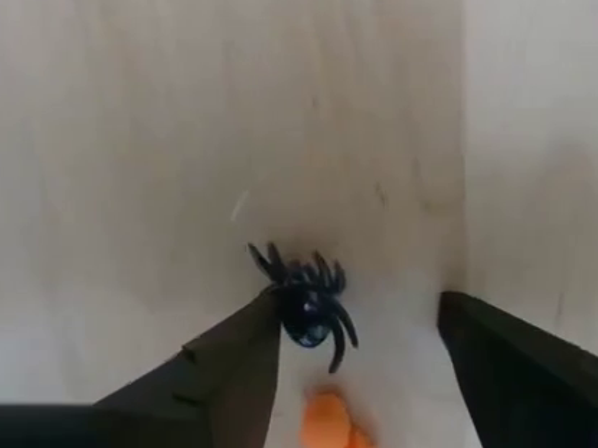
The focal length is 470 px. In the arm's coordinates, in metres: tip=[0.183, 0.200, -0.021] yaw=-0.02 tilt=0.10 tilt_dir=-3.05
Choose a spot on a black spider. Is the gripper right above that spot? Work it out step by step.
Black spider: at (309, 300)
Where the gripper would land: (363, 299)
Gap right in the picture ≈ -0.012 m
Gap up in the picture ≈ 0.005 m
Picture right, in the arm's axes = (cos(yaw), sin(yaw)) = (cos(-0.02), sin(-0.02)) = (1.000, -0.020)
Picture up, in the arm's axes = (-sin(yaw), cos(yaw)) = (0.020, 1.000)
Move = gap right · picture right + gap up · picture up = -0.012 · (1.000, -0.020) + 0.005 · (0.020, 1.000) = (-0.012, 0.005) m
Target = tip + move = (0.183, 0.200) + (-0.012, 0.005) = (0.171, 0.205) m
Distance to move = √((-0.012)² + 0.005²) = 0.013 m
Lined up (within 0.02 m)? 0.013 < 0.02, so yes
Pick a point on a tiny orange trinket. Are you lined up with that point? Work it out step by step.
Tiny orange trinket: at (337, 442)
Where the gripper would land: (363, 299)
Gap right in the picture ≈ -0.005 m
Gap up in the picture ≈ -0.033 m
Picture right, in the arm's axes = (cos(yaw), sin(yaw)) = (cos(-0.02), sin(-0.02)) = (1.000, -0.020)
Picture up, in the arm's axes = (-sin(yaw), cos(yaw)) = (0.020, 1.000)
Move = gap right · picture right + gap up · picture up = -0.005 · (1.000, -0.020) + (-0.033) · (0.020, 1.000) = (-0.006, -0.033) m
Target = tip + move = (0.183, 0.200) + (-0.006, -0.033) = (0.177, 0.167) m
Distance to move = √((-0.006)² + (-0.033)²) = 0.034 m
Lined up (within 0.02 m)? 0.034 ≥ 0.02, so no
